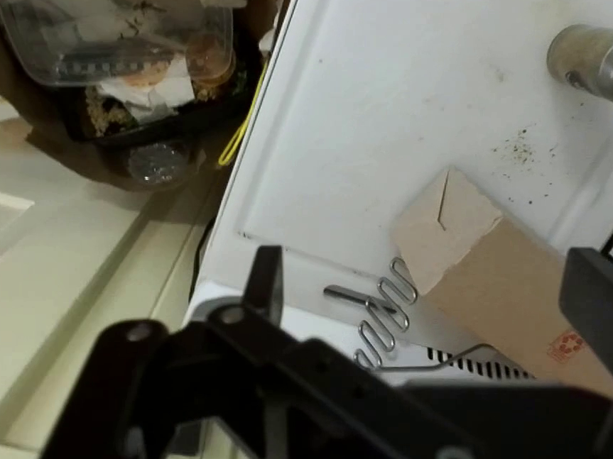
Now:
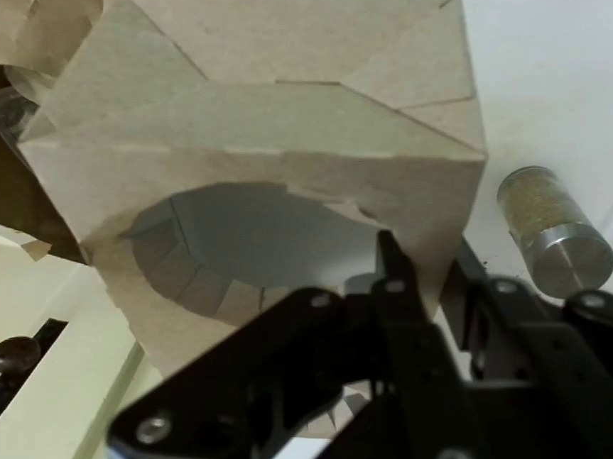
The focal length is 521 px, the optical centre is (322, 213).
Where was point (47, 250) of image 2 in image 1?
[27, 133]
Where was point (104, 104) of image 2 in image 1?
out of view
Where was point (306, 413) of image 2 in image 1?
on the gripper
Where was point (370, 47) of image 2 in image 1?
out of view
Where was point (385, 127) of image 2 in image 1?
out of view
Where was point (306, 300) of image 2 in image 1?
on the gripper
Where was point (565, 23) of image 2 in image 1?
out of view
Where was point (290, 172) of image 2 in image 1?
out of view
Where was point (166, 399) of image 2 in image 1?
on the gripper
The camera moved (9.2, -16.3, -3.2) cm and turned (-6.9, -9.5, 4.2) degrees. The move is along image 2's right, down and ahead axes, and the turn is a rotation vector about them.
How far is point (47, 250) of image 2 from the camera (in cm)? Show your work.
Same point in image 1: (27, 133)
Lens distortion: small
Without the rotation = (27, 133) rotated by (6.9, 9.5, -4.2) degrees = (120, 94)
Parallax in y = 94 - 250 = -156 px
Pixels from centre = 94 - 213 = -119 px
Depth = (focal length * move down - pixels from centre * move ahead) / parallax = (521 * (-16.3) - (-119) * (-3.2)) / (-156) = (-8492.3 - 380.8) / (-156) = -8873.1 / (-156) = 56.9 cm
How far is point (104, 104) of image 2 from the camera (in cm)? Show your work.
Same point in image 1: out of view, so can't triangulate
Depth by eye ~ 12.9 cm
